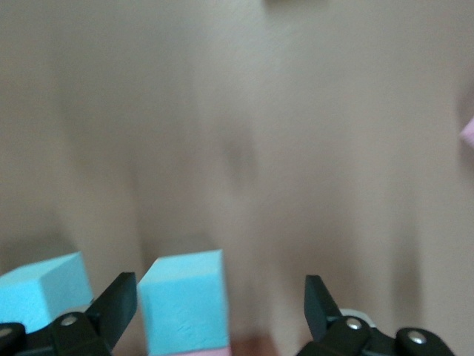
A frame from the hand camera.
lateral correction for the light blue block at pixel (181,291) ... 32 mm to the left
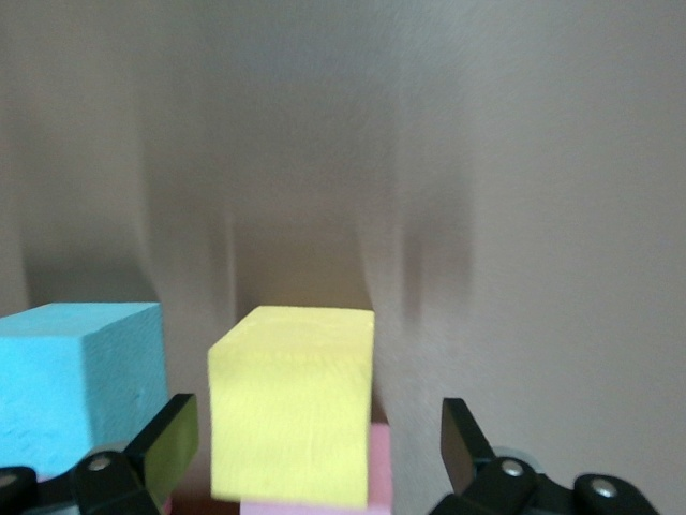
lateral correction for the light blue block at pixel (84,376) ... 92 mm to the left
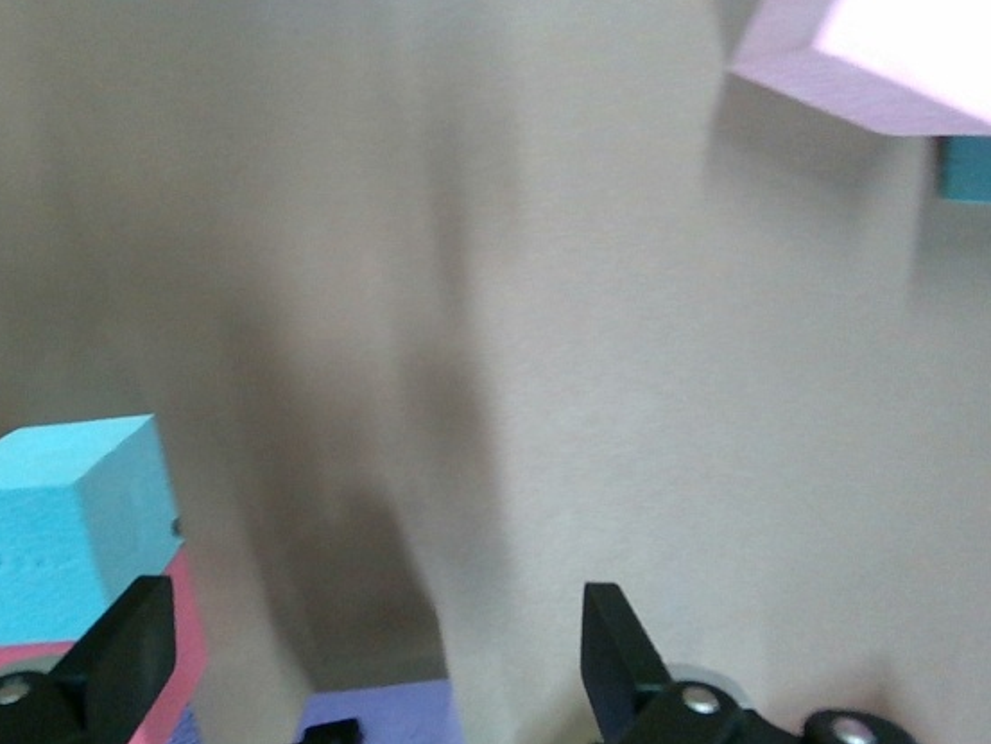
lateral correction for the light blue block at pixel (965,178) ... 191 mm to the right
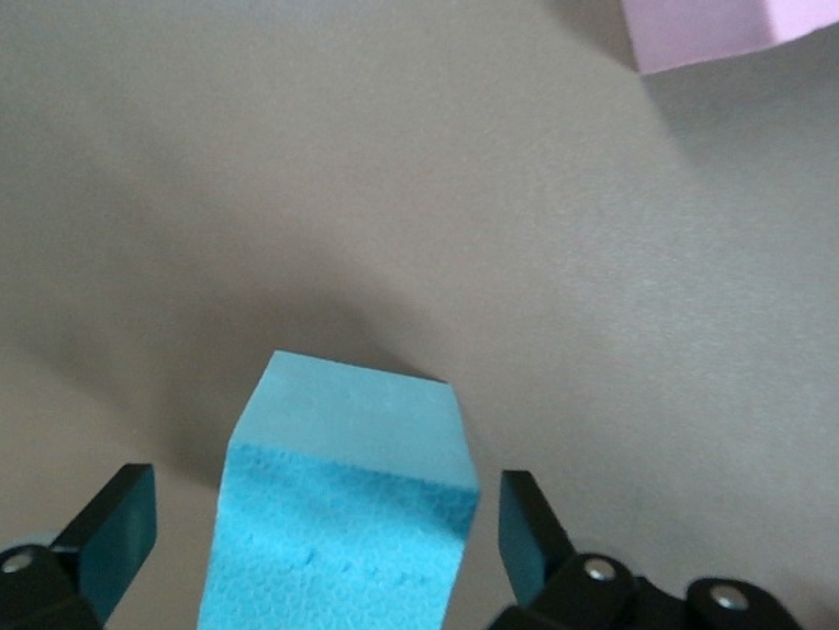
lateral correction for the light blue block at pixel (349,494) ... 7 mm to the right
